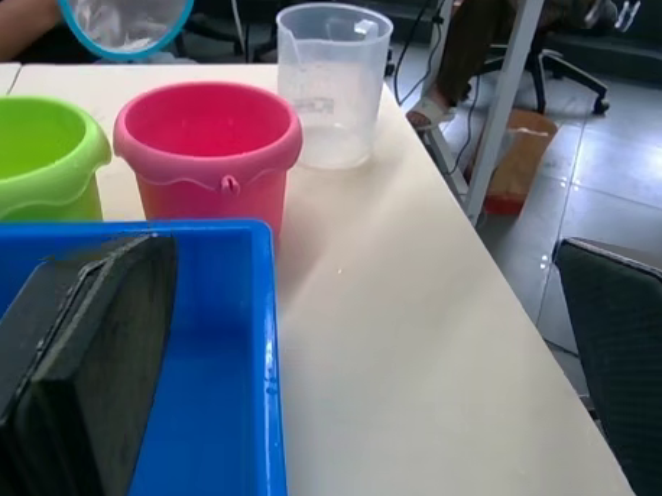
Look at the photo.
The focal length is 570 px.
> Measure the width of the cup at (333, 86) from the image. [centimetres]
8.8 cm
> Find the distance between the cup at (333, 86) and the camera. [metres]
0.451 m
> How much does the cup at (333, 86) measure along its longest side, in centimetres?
13.7 cm
